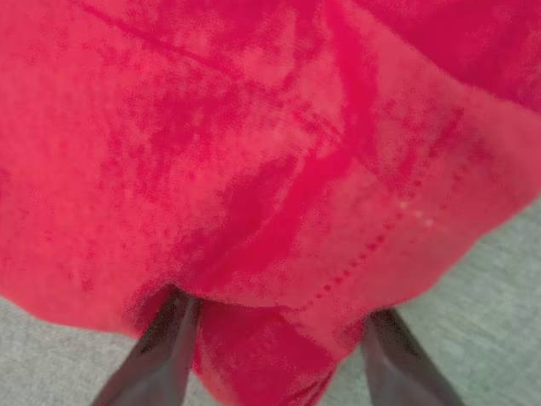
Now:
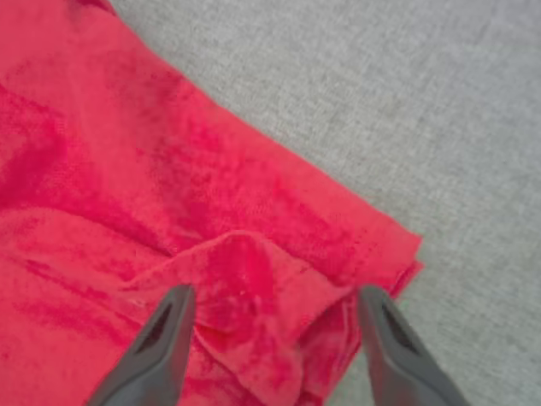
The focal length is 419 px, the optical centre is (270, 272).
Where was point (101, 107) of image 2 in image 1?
out of view
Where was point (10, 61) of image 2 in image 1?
out of view
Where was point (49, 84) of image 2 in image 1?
out of view
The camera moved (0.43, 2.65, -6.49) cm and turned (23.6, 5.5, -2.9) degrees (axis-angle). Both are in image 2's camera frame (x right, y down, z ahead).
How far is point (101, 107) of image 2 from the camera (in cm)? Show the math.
Same point in image 1: out of view, so can't triangulate
Depth by eye ≈ 14.3 cm
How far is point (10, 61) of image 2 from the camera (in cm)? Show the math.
Same point in image 1: out of view, so can't triangulate
Depth by eye ≈ 14.6 cm
